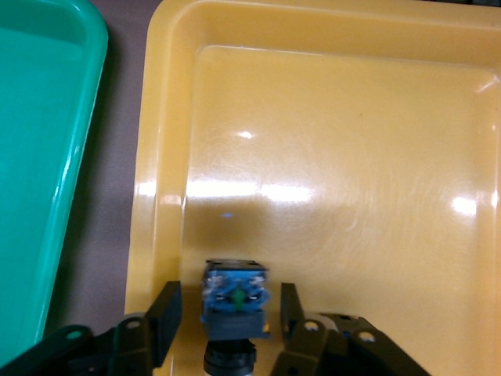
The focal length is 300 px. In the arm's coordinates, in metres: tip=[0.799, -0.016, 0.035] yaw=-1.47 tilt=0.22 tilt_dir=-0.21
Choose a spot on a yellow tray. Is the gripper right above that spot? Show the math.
Yellow tray: at (318, 135)
Spot straight below the gripper: (232, 299)
Gap right in the image ~ 0.059 m
Gap up in the image ~ 0.100 m
Image right, in the arm's axes = (cos(yaw), sin(yaw)) = (cos(-1.47), sin(-1.47)) = (0.101, -0.995)
Image up, in the arm's axes = (-sin(yaw), cos(yaw)) = (0.995, 0.101)
Move = gap right * image right + gap up * image up = 0.059 * (0.101, -0.995) + 0.100 * (0.995, 0.101) = (0.105, -0.049) m
Target = tip + move = (0.799, -0.016) + (0.105, -0.049) = (0.904, -0.065) m
Distance to move = sqrt(0.105**2 + (-0.049)**2) = 0.116 m
Lined up (within 0.02 m)? 0.116 >= 0.02, so no
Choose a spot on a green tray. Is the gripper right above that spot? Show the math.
Green tray: at (52, 39)
Spot straight below the gripper: (232, 299)
Gap right in the image ~ -0.118 m
Gap up in the image ~ 0.164 m
Image right, in the arm's axes = (cos(yaw), sin(yaw)) = (cos(-1.47), sin(-1.47)) = (0.101, -0.995)
Image up, in the arm's axes = (-sin(yaw), cos(yaw)) = (0.995, 0.101)
Move = gap right * image right + gap up * image up = -0.118 * (0.101, -0.995) + 0.164 * (0.995, 0.101) = (0.151, 0.134) m
Target = tip + move = (0.799, -0.016) + (0.151, 0.134) = (0.950, 0.118) m
Distance to move = sqrt(0.151**2 + 0.134**2) = 0.202 m
Lined up (within 0.02 m)? 0.202 >= 0.02, so no
